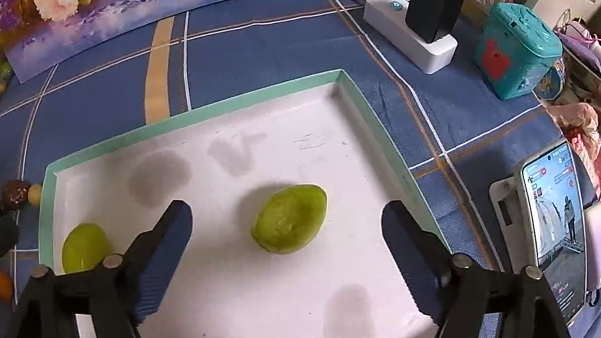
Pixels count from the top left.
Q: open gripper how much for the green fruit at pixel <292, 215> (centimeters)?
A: 4 centimeters.
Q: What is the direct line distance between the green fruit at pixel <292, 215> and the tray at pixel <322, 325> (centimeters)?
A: 8 centimeters.
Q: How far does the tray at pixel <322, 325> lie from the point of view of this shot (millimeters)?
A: 146 millimeters.
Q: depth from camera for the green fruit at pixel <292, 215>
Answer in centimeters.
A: 16 centimeters.
